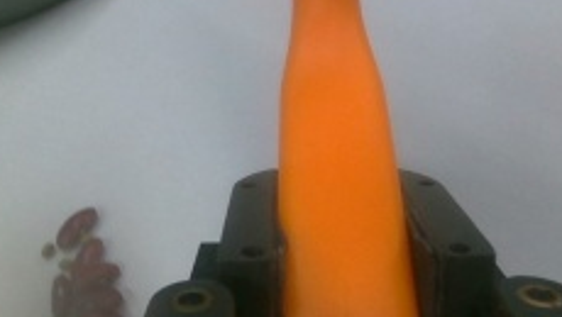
> Work out how far the spot at pixel x=304, y=240 is from the camera's viewpoint.
(A) 84 mm
(B) 57 mm
(A)
> Which is the more distant of the spot at pixel x=345, y=137 and the spot at pixel x=52, y=220?
(A) the spot at pixel x=52, y=220
(B) the spot at pixel x=345, y=137
(A)
> Judging by depth only, is the spot at pixel x=106, y=98 nearer to the viewer than the spot at pixel x=289, y=262?
(A) No
(B) Yes
(A)
> Say the depth of the spot at pixel x=235, y=57.
(A) 425 mm
(B) 216 mm
(B)
> Report the depth value at the spot at pixel x=538, y=98.
(A) 87 mm
(B) 42 mm
(C) 180 mm
(D) 374 mm
(C)
> What's the length of the vector from the spot at pixel x=106, y=98 to the spot at pixel x=538, y=98?
(A) 280 mm
(B) 483 mm
(C) 162 mm
(C)
